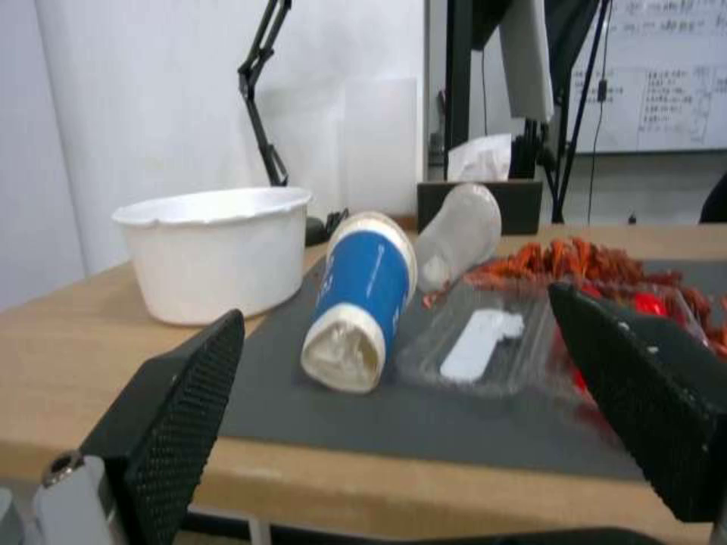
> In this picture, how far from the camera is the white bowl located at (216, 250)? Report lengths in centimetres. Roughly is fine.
37 cm
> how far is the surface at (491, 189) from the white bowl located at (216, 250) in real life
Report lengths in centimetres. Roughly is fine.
51 cm
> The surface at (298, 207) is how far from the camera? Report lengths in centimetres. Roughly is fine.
42 cm
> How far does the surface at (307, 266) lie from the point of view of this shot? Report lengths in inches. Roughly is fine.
23 in
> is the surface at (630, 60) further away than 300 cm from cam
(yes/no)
no
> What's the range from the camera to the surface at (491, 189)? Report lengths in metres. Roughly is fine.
0.69 m
